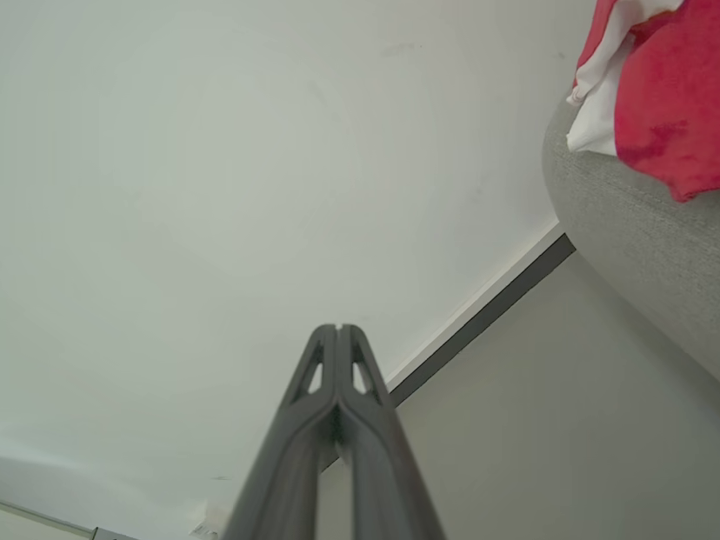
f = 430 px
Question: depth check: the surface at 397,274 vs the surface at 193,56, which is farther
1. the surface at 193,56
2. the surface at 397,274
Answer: 2

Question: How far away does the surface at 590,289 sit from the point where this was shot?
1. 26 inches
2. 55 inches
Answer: 1

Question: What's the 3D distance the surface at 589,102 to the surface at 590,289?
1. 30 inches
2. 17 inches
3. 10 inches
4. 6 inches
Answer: 2

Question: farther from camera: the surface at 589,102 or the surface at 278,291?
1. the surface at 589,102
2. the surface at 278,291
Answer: 2

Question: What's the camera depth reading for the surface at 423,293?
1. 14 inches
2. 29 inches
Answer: 2

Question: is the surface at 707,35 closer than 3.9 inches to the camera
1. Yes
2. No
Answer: 2

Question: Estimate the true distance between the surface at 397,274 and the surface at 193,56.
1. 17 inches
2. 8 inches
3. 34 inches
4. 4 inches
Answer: 1

